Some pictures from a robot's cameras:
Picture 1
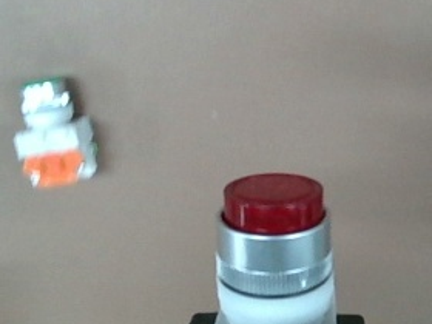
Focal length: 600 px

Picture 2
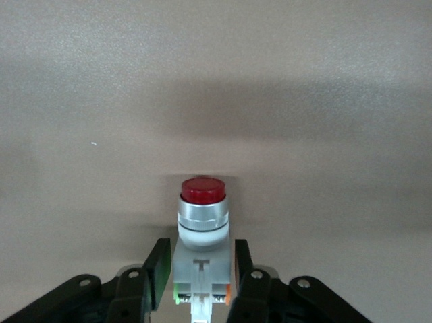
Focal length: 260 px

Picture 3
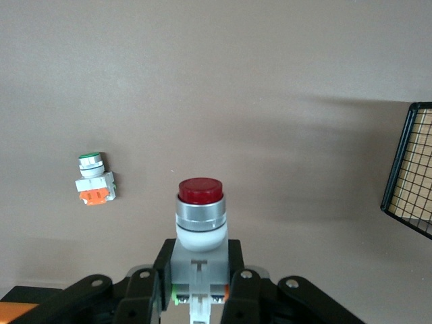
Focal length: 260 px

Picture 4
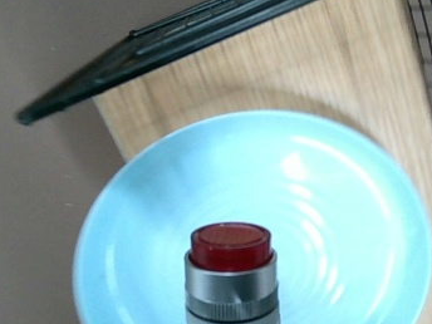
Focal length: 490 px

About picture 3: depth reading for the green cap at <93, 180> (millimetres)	321
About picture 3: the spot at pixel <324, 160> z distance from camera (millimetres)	361
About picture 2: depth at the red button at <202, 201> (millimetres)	133
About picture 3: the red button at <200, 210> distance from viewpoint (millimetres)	130
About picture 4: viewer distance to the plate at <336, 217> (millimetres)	254
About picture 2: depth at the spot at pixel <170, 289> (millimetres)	181
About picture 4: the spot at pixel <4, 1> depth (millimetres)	375
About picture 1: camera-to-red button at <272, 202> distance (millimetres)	132
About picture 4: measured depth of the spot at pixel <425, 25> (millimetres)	234
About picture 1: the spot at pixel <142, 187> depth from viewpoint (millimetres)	407
